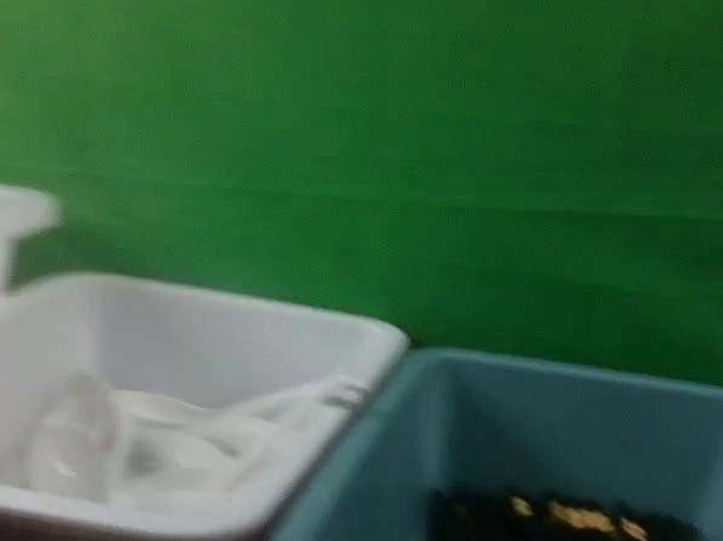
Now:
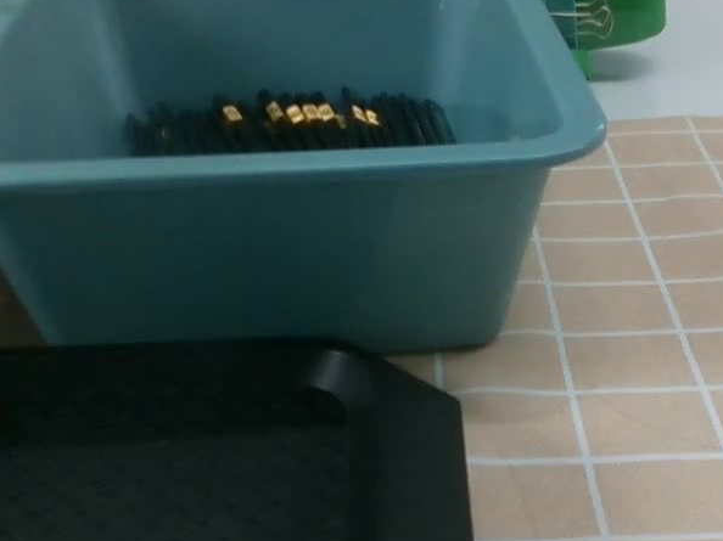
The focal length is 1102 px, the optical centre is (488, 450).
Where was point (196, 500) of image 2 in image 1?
out of view
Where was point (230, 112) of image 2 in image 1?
[520, 505]
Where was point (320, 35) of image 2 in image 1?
[608, 454]
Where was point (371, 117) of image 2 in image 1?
[641, 534]
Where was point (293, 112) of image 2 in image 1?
[575, 517]
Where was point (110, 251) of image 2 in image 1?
out of view
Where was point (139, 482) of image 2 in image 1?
out of view
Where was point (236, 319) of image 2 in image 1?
out of view
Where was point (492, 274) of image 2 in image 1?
out of view
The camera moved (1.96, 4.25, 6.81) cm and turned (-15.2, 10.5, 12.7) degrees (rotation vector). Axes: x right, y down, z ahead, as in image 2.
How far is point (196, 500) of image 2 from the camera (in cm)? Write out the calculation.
In image 1: out of view, so can't triangulate
Depth ≈ 34.5 cm
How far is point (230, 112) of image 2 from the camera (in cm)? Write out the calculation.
In image 1: (520, 505)
Lens distortion: small
With the camera's turn undone = (520, 505) rotated by (15.2, -10.5, -12.7) degrees = (294, 224)
Parallax in y = 224 - 112 = 112 px
Pixels from centre = 224 - 450 = -226 px
Depth = (focal length · move down - pixels from centre · move ahead) / parallax = (1102 · 4.25 - (-226) · 6.81) / 112 = (4683.5 - (-1539.06)) / 112 = 6222.56 / 112 = 55.6 cm
